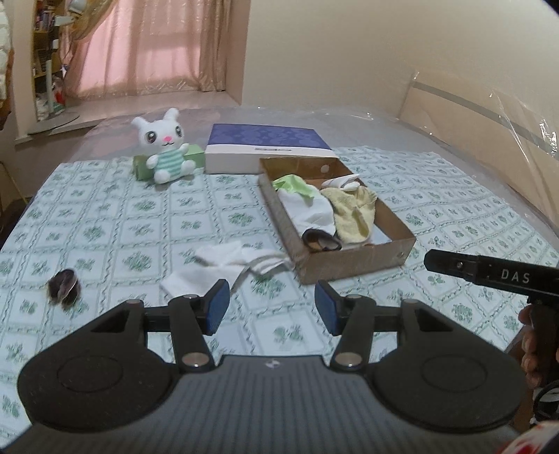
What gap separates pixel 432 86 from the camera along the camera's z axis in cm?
141.6

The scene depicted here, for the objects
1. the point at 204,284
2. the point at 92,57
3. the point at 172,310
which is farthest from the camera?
the point at 92,57

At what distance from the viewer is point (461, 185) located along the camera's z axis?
2.746 feet

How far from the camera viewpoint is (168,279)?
1.167 ft

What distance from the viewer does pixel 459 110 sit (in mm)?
1243

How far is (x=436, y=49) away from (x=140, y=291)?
2213mm

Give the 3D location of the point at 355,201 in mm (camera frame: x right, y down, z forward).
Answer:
(166, -41, 510)

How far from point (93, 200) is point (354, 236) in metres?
0.574

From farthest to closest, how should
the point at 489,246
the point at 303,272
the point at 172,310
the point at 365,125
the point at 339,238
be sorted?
the point at 365,125 → the point at 489,246 → the point at 339,238 → the point at 303,272 → the point at 172,310

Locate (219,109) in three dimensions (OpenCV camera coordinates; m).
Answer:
(-0.267, -0.562, 1.201)

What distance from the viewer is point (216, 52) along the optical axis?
168.0 centimetres

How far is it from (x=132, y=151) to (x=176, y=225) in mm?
439

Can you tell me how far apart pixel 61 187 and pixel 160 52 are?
65.87 inches

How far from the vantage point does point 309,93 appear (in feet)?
4.775

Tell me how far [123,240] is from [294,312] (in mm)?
321

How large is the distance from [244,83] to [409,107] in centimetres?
123.0

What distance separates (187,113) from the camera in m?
1.144

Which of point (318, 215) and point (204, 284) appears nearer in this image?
point (204, 284)

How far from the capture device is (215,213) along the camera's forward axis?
52.0 centimetres

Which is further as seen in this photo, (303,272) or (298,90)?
(298,90)

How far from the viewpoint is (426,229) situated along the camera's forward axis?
0.547m

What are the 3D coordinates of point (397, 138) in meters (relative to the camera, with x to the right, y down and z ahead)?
(0.650, -0.439, 1.208)

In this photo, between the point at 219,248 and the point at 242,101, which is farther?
the point at 242,101
